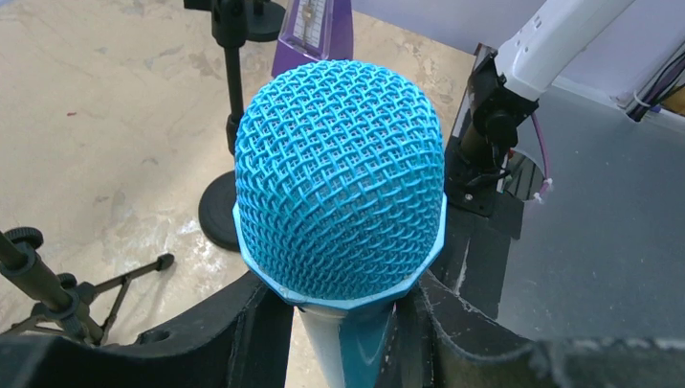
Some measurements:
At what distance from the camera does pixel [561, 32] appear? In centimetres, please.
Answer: Approx. 39.5 cm
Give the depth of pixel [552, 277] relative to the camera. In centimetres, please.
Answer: Approx. 48.6 cm
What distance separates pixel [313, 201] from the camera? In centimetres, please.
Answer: Approx. 7.3 cm
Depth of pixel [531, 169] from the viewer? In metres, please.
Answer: Approx. 0.585 m
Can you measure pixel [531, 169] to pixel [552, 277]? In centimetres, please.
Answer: Approx. 17.1 cm
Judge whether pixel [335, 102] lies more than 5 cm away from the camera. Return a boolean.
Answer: True
